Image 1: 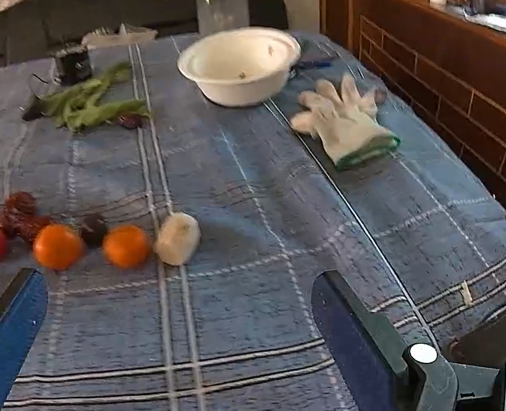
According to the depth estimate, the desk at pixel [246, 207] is 30.1 centimeters from the camera.
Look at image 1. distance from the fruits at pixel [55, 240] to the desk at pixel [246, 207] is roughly 14.7 centimeters
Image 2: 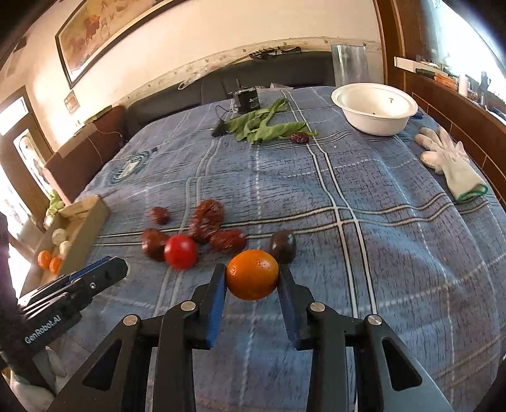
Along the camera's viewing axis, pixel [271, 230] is 17.0 centimeters out.
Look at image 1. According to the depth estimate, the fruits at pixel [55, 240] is 23.4 centimeters from the camera.
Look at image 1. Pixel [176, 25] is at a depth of 125.7 centimeters.
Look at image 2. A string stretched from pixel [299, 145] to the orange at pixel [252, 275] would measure 20.8 centimeters.
